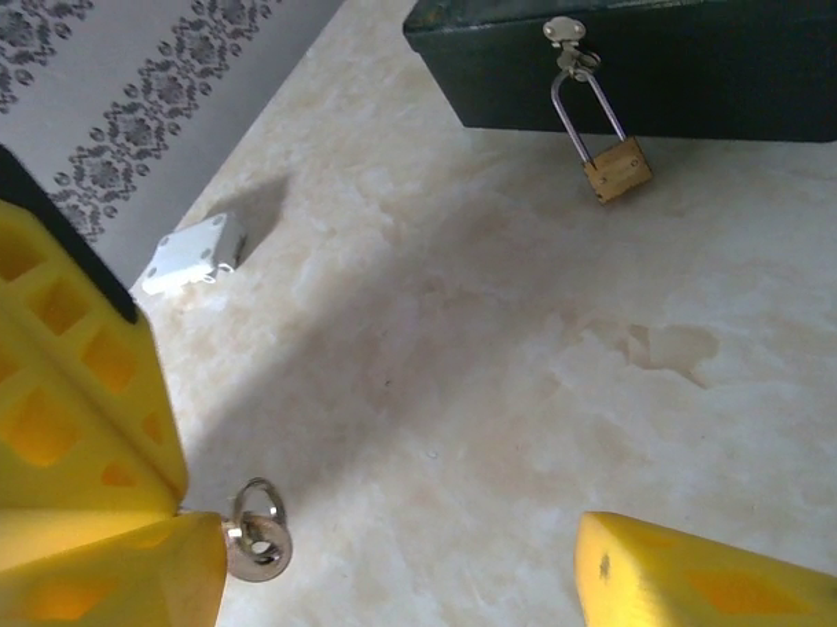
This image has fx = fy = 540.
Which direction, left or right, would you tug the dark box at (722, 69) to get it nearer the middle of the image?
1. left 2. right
1

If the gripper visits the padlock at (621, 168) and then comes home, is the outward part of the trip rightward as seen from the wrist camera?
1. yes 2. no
1

